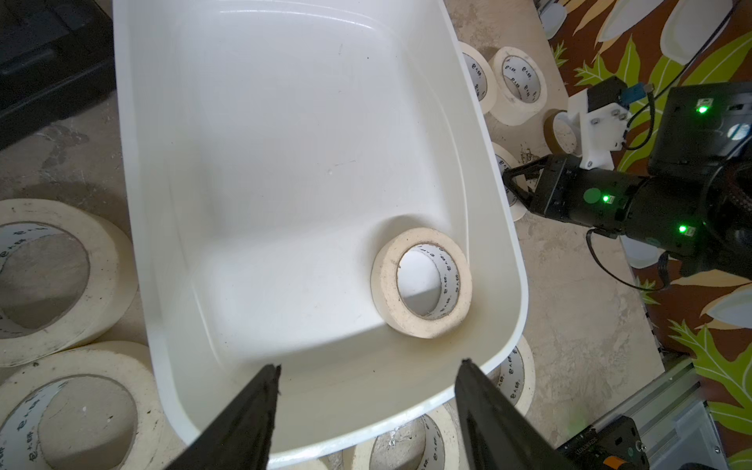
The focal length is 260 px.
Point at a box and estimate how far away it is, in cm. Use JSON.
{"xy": [284, 162], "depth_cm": 31.0}
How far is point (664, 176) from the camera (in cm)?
21.9
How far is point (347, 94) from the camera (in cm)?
35.6
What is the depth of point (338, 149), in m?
0.34
